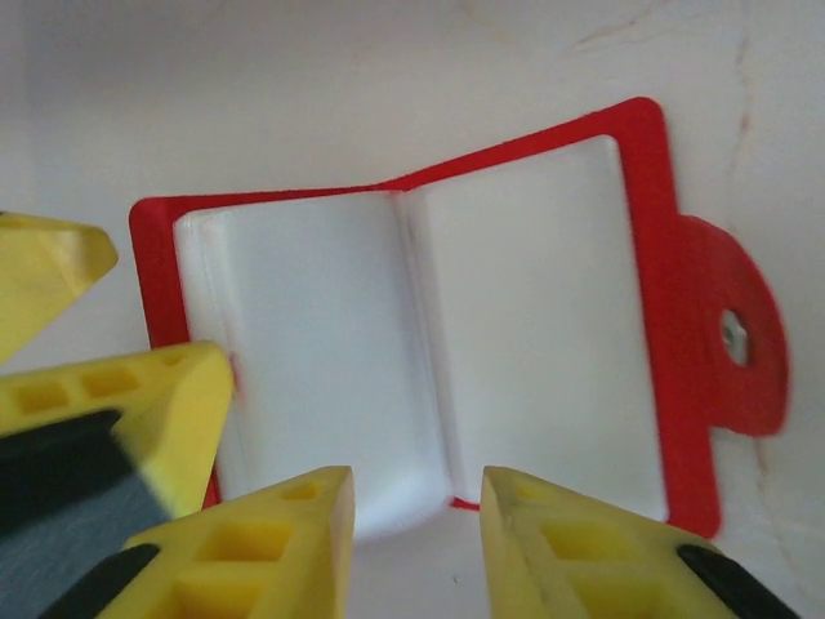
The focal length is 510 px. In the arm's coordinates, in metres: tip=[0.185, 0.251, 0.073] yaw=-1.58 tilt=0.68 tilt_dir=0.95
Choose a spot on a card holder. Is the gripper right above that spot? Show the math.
Card holder: pixel (516, 321)
Spot straight below the gripper: (536, 409)
Gap right in the image ~ -0.007 m
Gap up in the image ~ 0.025 m
Image right, in the arm's axes = (cos(yaw), sin(yaw)) = (cos(-1.58), sin(-1.58)) = (-0.009, -1.000)
Image up, in the arm's axes = (-sin(yaw), cos(yaw)) = (1.000, -0.009)
Move = gap right * image right + gap up * image up = -0.007 * (-0.009, -1.000) + 0.025 * (1.000, -0.009) = (0.025, 0.007) m
New position = tip + move = (0.185, 0.251) + (0.025, 0.007) = (0.210, 0.258) m
Distance to move = sqrt(0.025**2 + 0.007**2) = 0.026 m
Lined up (within 0.02 m)? 0.026 >= 0.02, so no
